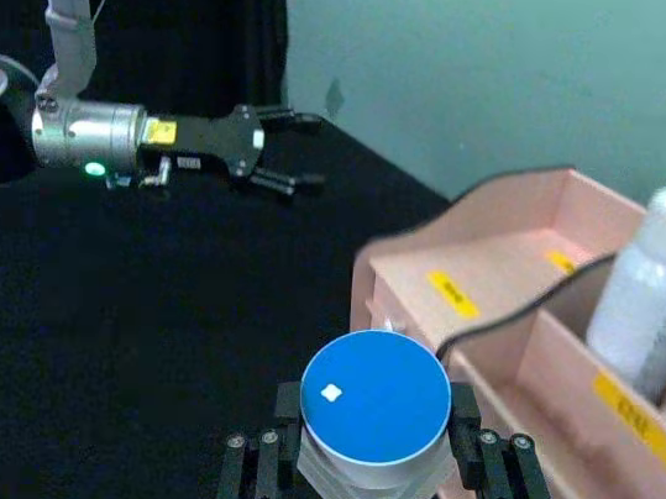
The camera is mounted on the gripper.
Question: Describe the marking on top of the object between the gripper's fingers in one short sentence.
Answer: There is a small white diamond-like mark on its blue top.

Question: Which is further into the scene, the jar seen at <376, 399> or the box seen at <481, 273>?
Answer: the box

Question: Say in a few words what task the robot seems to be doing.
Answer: Moving a held container near an organizer

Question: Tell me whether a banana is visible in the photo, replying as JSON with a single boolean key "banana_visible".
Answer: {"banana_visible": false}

